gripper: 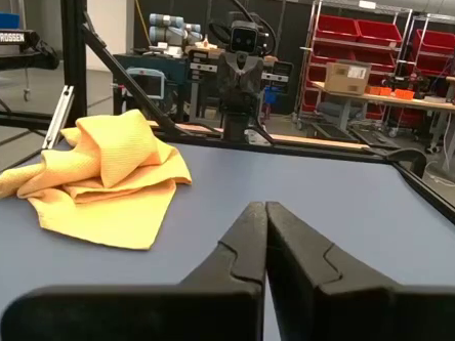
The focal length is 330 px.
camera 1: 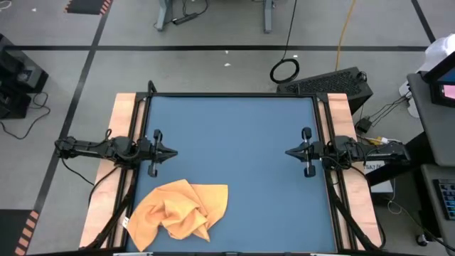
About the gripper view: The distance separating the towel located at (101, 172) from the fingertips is 41.0cm.
